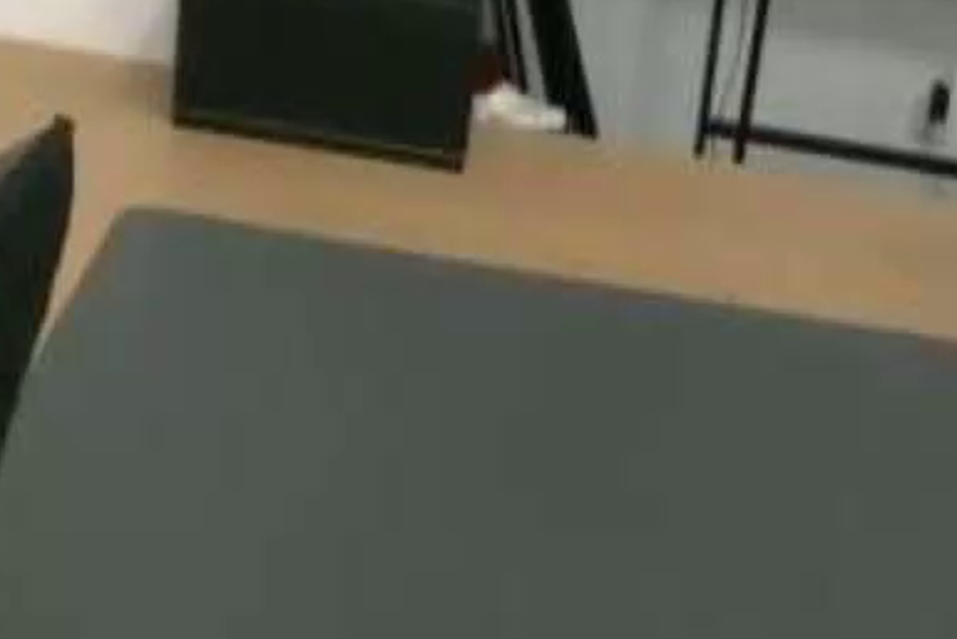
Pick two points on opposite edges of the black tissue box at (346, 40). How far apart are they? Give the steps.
Real span: about 19.0 cm
Edges: (180, 14), (472, 61)
Apparent span = sqrt((472 - 180)^2 + (61 - 14)^2) = 296 px
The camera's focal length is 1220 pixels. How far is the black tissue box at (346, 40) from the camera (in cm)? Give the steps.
Depth = focal length * real span / apparent span = 1220 * 19.0 / 296 = 78.3 cm
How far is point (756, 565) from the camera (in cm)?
48.0
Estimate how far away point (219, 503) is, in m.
0.46
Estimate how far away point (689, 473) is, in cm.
52.8
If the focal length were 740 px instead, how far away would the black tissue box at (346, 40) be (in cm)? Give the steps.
Depth = focal length * real span / apparent span = 740 * 19.0 / 296 = 47.5 cm
